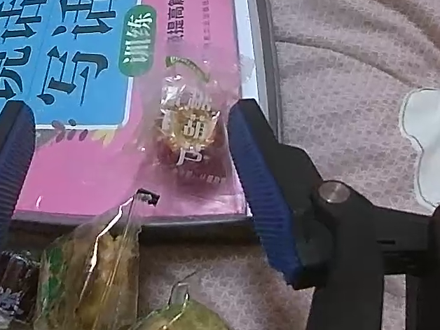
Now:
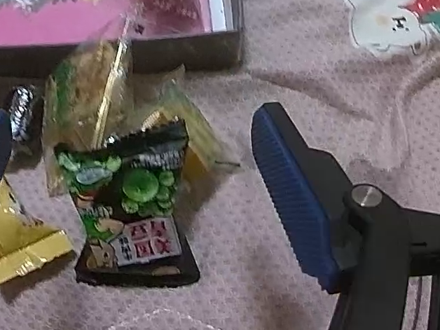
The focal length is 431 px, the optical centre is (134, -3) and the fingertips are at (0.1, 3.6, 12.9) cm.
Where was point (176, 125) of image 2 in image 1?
out of view
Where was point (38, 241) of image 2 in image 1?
out of view
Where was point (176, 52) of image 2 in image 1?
[196, 233]
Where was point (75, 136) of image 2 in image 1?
out of view
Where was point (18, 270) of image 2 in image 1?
out of view
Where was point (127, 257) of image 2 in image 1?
out of view
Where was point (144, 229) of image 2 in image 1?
out of view
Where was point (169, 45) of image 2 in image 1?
[187, 229]
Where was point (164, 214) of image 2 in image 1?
out of view
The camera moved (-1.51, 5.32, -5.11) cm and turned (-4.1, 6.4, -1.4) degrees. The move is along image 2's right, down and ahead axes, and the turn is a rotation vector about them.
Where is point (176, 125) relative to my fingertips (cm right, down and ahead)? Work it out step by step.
In image 1: out of view, so can't triangulate
Depth by eye ≈ 15.0 cm
Right of the camera ≈ 1.5 cm
Down from the camera ≈ 4.6 cm
Offset = (right, down, depth) - fingertips = (1.5, 4.6, 15.0) - (0.1, 3.6, 12.9) = (1.4, 1.0, 2.1) cm
Between the fingers? no
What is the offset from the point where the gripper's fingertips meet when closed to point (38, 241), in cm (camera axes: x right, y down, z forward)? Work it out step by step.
In image 1: out of view, so can't triangulate
Depth by eye ≈ 15.9 cm
Right of the camera ≈ -4.1 cm
Down from the camera ≈ 10.3 cm
Offset = (right, down, depth) - fingertips = (-4.1, 10.3, 15.9) - (0.1, 3.6, 12.9) = (-4.2, 6.7, 3.0) cm
Between the fingers? no
